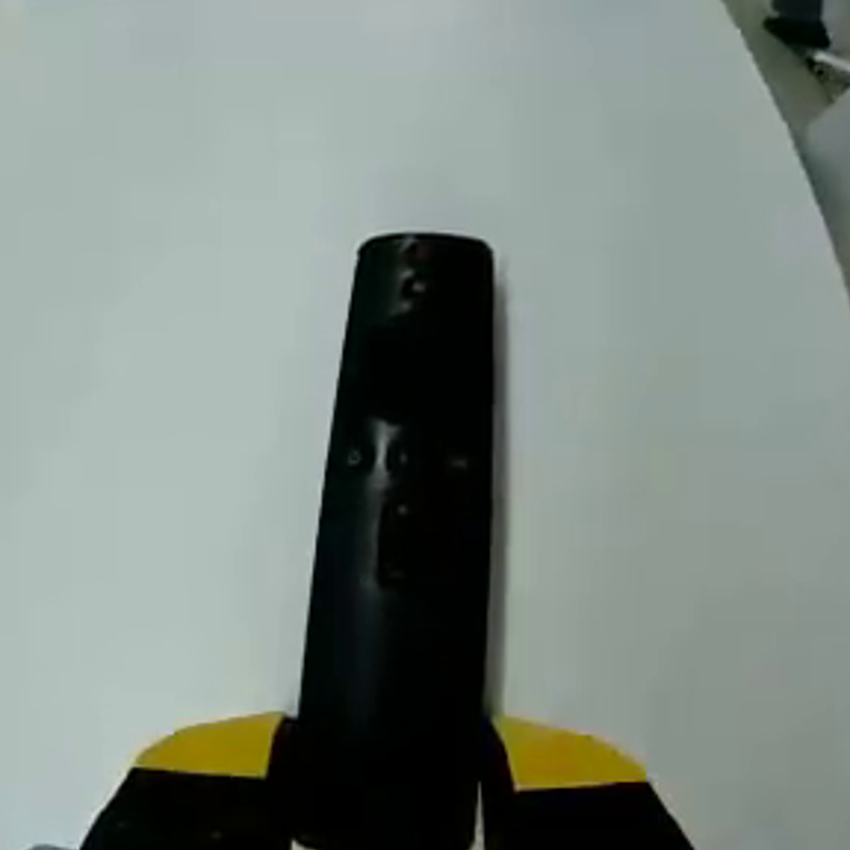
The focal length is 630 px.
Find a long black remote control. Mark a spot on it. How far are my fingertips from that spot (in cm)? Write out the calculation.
Where the fingertips would meet: at (384, 649), depth ≈ 12.4 cm
Long black remote control: at (394, 698), depth ≈ 10.4 cm
Ahead = object depth − fingertip depth = 10.4 − 12.4 = -2.0 cm
Right of the fingertips ≈ 0.2 cm
Down from the fingertips ≈ 0.1 cm
Straight-line distance = √(ahead² + right² + down²) = √((-2.0)² + 0.2² + 0.1²) = 2.0 cm
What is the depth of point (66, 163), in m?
0.202
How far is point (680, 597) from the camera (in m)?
0.133
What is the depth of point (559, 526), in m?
0.142
